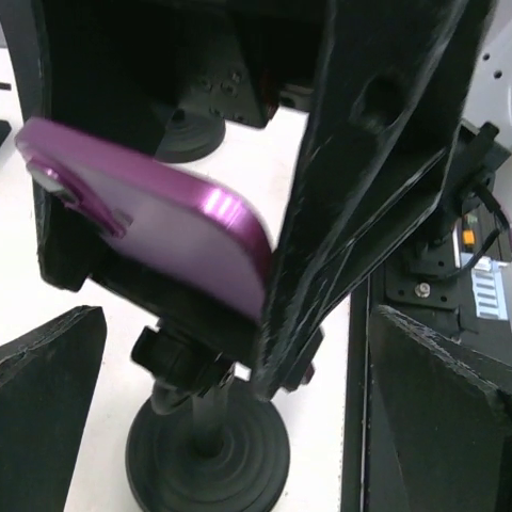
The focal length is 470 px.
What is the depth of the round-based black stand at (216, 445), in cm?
33.6
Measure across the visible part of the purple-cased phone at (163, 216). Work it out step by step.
Physical span ≈ 6.8 cm
Opposite edges: (16, 143), (269, 268)
Apparent span = √((269 - 16)² + (268 - 143)²) = 282 px
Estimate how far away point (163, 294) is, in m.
0.145
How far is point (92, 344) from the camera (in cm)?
13.9
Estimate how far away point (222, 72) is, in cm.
13.9
